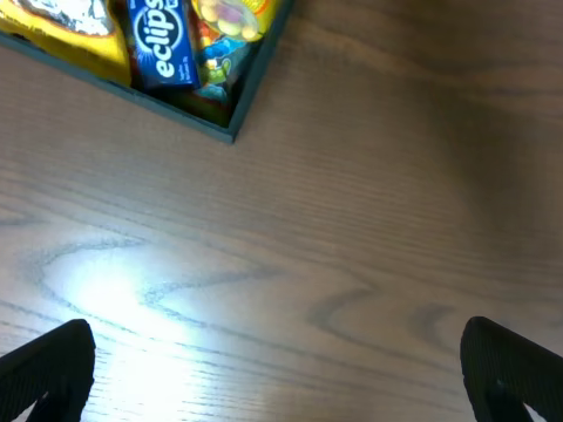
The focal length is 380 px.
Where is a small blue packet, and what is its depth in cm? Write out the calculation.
Location: (164, 54)
Endpoints: (135, 49), (189, 38)
Size in pixels = √((189 − 135)² + (49 − 38)²) = 55 px
True size ≈ 3.6 cm
Depth = focal length × true size ÷ size in pixels = 380 × 3.6 ÷ 55 = 24.9 cm
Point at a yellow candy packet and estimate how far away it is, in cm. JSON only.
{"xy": [70, 27], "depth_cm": 23.0}
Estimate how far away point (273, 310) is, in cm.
32.4
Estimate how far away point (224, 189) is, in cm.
31.1
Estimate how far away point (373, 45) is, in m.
0.31
